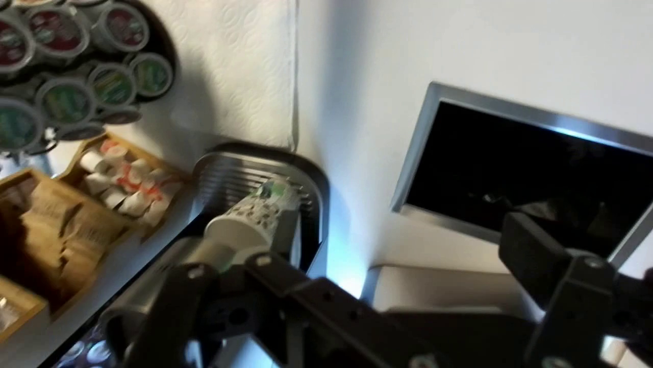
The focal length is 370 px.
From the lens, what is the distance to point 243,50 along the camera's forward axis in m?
0.461

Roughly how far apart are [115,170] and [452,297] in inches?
20.98

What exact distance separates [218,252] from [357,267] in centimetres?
30.2

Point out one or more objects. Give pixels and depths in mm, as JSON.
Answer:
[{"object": "drip tray", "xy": [229, 176], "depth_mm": 538}]

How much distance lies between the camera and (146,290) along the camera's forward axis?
293 mm

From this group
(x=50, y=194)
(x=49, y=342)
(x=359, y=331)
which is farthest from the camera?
(x=50, y=194)

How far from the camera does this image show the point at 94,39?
1.248 ft

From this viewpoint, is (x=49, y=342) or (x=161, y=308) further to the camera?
(x=49, y=342)

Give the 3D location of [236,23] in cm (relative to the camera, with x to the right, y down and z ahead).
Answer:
(-10.9, -19.4, 44.7)

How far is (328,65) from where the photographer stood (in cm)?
44.6

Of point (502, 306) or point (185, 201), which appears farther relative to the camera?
point (185, 201)

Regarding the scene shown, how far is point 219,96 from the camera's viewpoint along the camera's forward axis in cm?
50.3

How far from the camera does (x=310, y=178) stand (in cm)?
49.6

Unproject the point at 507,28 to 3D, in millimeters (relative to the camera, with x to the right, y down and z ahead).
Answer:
(178, -156, 373)

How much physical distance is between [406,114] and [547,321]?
388 millimetres

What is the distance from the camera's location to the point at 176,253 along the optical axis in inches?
13.37

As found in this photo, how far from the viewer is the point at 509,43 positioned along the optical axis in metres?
0.378

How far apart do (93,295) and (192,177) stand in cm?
20.1
